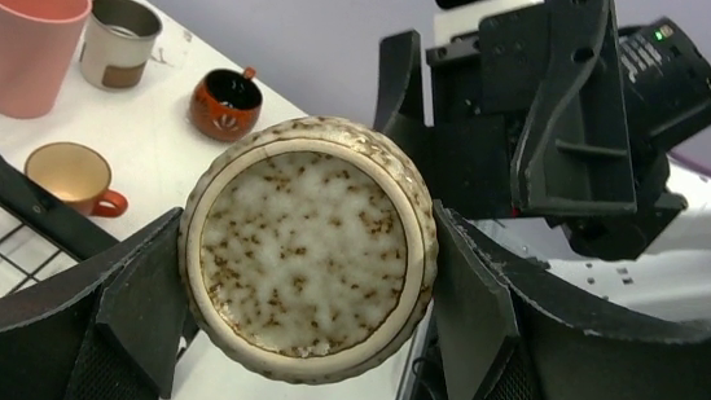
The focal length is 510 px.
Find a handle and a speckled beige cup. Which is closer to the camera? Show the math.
Handle: pixel (112, 203), depth ≈ 42.5 cm
Speckled beige cup: pixel (310, 246), depth ≈ 12.4 cm
Depths: 12.4 < 42.5
Answer: speckled beige cup
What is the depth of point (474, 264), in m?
0.098
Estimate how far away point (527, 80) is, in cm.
22.6
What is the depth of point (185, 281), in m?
0.129
